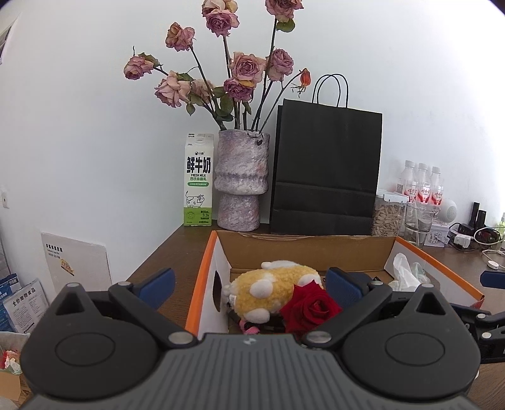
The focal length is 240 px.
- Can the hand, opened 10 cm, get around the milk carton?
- Yes.
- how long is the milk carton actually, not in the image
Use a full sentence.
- At full length, the milk carton measures close to 23.2 cm.
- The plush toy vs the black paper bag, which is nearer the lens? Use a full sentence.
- Out of the plush toy and the black paper bag, closest to the camera is the plush toy.
